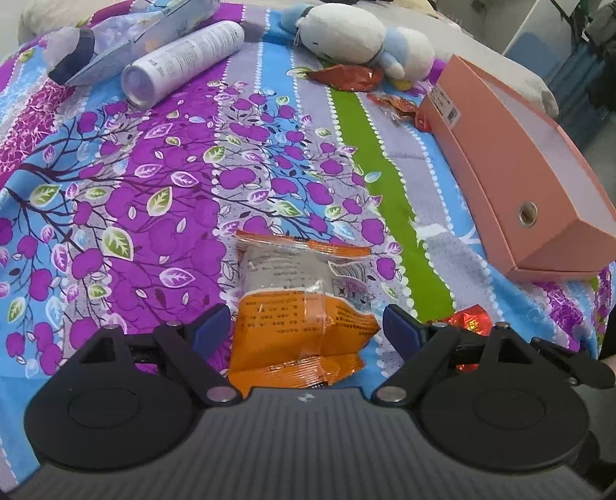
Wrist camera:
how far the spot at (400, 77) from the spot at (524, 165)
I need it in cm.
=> 25.7 cm.
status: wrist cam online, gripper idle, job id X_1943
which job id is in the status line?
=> X_1943
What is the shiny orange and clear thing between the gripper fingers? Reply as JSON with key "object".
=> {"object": "sealed plastic snack packet"}
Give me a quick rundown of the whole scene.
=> A black gripper is over a patterned cloth in purple, blue, green and grey, with an orange and clear packet between its fingers. A pink box sits on the right, and a white cylinder and a grey-blue bin-like item are at the upper left. A white and blue plush toy and a few small reddish wrappers are also around.
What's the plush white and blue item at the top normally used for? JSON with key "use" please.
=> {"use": "playing with or cuddling, as a soft toy"}
